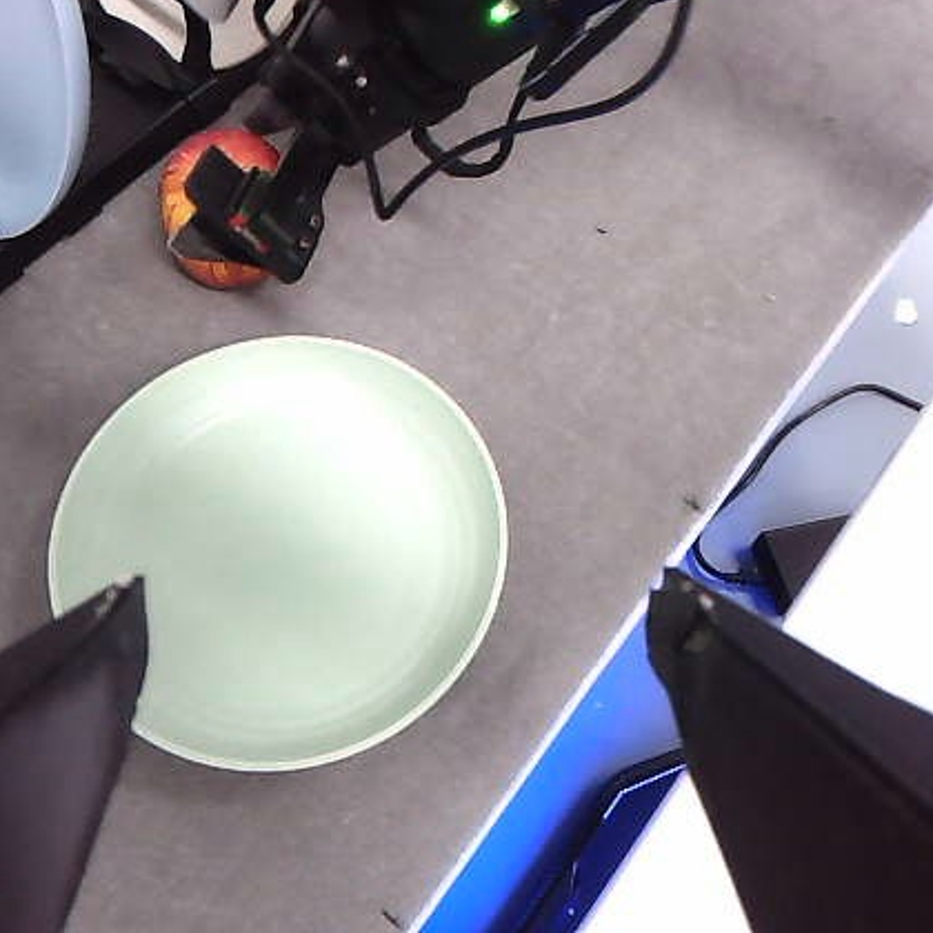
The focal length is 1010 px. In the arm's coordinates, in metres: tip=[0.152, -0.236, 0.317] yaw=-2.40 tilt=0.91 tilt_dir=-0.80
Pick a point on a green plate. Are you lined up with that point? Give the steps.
Green plate: pixel (278, 549)
Going straight down, the gripper lands at: (431, 886)
Gap right in the image ≈ -0.067 m
Gap up in the image ≈ 0.140 m
Image right, in the arm's axes = (cos(yaw), sin(yaw)) = (cos(-2.40), sin(-2.40)) = (-0.737, -0.675)
Image up, in the arm's axes = (-sin(yaw), cos(yaw)) = (0.675, -0.737)
Move = gap right × image right + gap up × image up = -0.067 × (-0.737, -0.675) + 0.140 × (0.675, -0.737) = (0.144, -0.058) m
Goal = tip + move = (0.152, -0.236) + (0.144, -0.058) = (0.296, -0.294) m
Distance to move = √(0.144² + (-0.058)²) = 0.155 m
Lined up (within 0.02 m)? 0.155 ≥ 0.02, so no
